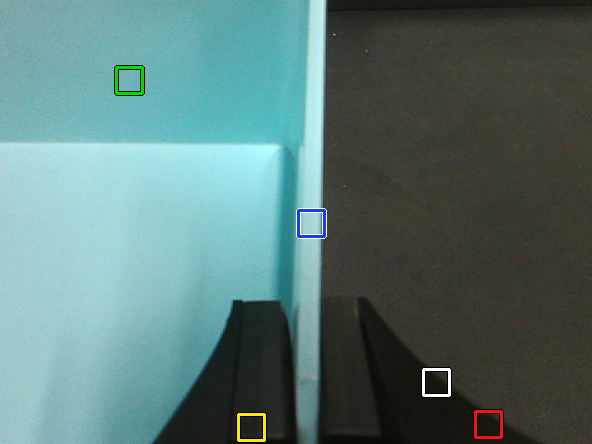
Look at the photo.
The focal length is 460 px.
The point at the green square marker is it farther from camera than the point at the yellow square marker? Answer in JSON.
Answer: {"value": true}
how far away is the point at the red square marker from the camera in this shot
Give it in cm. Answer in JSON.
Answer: {"value_cm": 7.0}
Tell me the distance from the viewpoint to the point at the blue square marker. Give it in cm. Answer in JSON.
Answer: {"value_cm": 12.0}
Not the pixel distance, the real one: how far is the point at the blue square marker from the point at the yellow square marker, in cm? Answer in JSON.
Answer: {"value_cm": 5.6}
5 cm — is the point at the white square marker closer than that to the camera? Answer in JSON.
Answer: {"value": false}
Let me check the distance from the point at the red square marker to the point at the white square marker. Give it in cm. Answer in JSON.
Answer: {"value_cm": 1.2}
